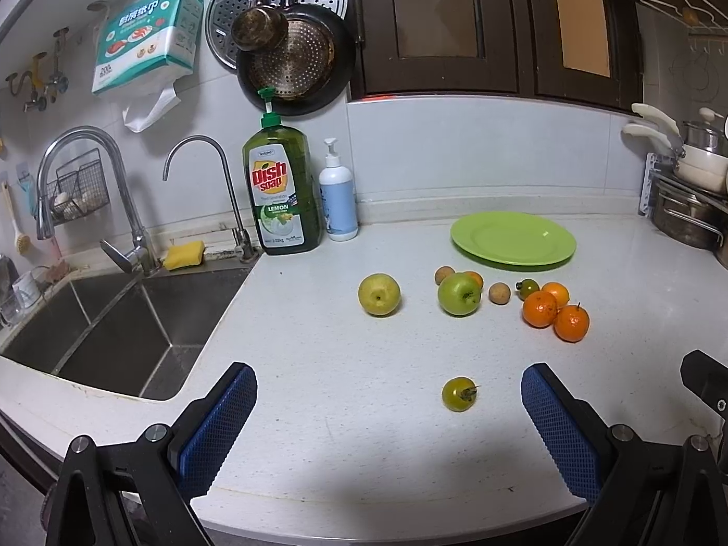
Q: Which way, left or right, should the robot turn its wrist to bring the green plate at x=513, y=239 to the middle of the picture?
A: Right.
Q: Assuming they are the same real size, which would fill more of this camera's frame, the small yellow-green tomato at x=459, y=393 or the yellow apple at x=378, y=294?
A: The small yellow-green tomato.
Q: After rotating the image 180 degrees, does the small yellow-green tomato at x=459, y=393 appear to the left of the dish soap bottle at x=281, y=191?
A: Yes.
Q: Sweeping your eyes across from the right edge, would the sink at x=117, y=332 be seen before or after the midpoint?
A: After.
